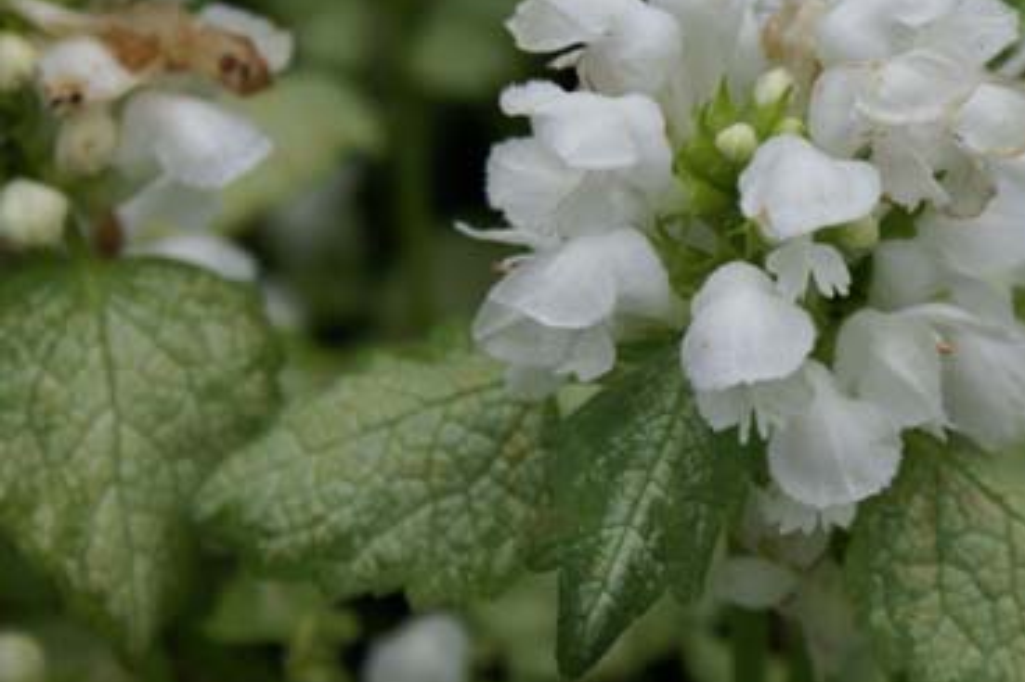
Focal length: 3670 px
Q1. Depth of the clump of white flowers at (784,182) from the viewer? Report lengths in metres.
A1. The clump of white flowers at (784,182) sits 0.256 metres from the camera.

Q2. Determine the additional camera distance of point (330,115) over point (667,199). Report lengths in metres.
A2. The distance from the camera to point (330,115) exceeds that to point (667,199) by 0.135 metres.

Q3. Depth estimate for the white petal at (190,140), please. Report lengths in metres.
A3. The z-distance from the camera to the white petal at (190,140) is 0.293 metres.

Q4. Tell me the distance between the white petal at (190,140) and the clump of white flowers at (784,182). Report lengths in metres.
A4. The distance of the white petal at (190,140) from the clump of white flowers at (784,182) is about 0.061 metres.

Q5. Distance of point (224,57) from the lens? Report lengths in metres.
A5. Point (224,57) is at a depth of 0.293 metres.

